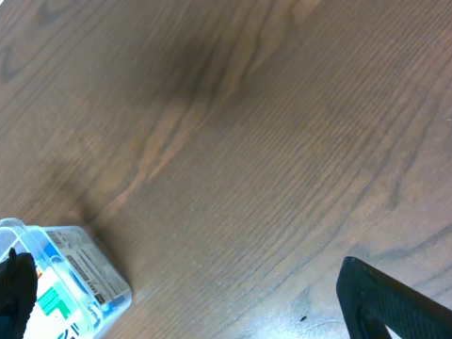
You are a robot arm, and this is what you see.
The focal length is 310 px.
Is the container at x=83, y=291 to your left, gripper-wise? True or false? true
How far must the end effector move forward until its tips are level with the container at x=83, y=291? 13.0 centimetres
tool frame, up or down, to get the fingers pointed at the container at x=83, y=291 down
